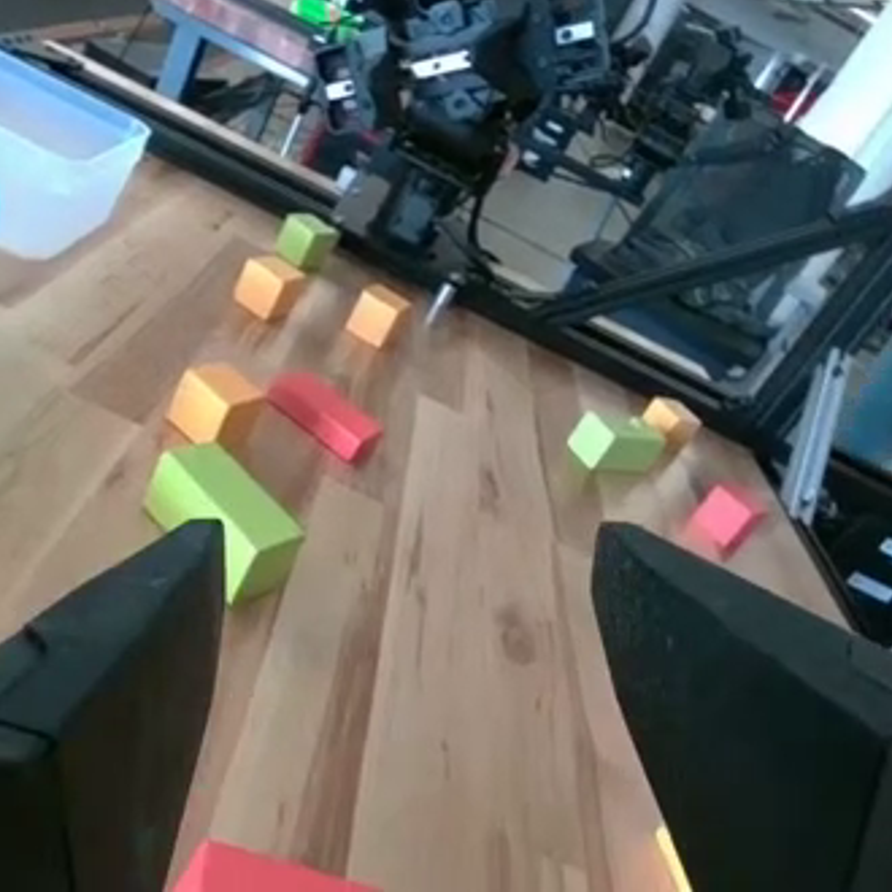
Which way, right or left, is the correct direction to pan the camera to centre the orange block located at (217, 401)? -> left
In a selfie-style mirrored version of this photo, is the green block located at (206, 487) on the right side? -> yes
Going by the picture, should the red block located at (301, 395) be shifted right or left to make it more off-centre? -> left
